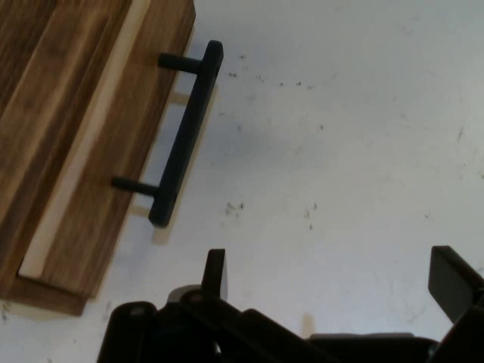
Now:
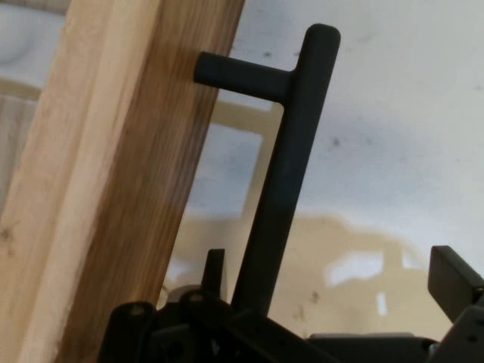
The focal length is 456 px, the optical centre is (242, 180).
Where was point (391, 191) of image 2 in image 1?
[352, 146]
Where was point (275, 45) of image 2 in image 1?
[286, 76]
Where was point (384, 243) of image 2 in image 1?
[349, 172]
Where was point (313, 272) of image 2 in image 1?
[311, 188]
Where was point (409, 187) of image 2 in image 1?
[361, 144]
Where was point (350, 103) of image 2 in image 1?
[328, 104]
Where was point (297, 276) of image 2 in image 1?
[303, 190]
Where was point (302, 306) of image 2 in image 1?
[306, 205]
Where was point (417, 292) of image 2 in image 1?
[368, 195]
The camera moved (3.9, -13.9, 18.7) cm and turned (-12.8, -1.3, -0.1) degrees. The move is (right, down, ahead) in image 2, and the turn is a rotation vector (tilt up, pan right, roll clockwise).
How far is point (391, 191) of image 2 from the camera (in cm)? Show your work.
Same point in image 1: (352, 146)
Lens distortion: small
Corrected for the turn = (352, 146) rotated by (12.8, 1.3, 0.1) degrees = (368, 40)
Shift in y = 40 - 191 = -151 px
Pixels from centre = 40 - 180 = -140 px
Depth = (focal length × move down - pixels from centre × move ahead) / shift = (456 × (-13.9) - (-140) × 18.7) / (-151) = (-6338.4 - (-2618)) / (-151) = -3720.4 / (-151) = 24.6 cm
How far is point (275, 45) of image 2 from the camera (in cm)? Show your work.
Same point in image 1: (286, 76)
Lens distortion: small
Corrected for the turn = (286, 76) rotated by (12.8, 1.3, 0.1) degrees = (301, -39)
Shift in y = -39 - 45 = -84 px
Pixels from centre = -39 - 180 = -219 px
Depth = (focal length × move down - pixels from centre × move ahead) / shift = (456 × (-13.9) - (-219) × 18.7) / (-84) = (-6338.4 - (-4095.3)) / (-84) = -2243.1 / (-84) = 26.7 cm
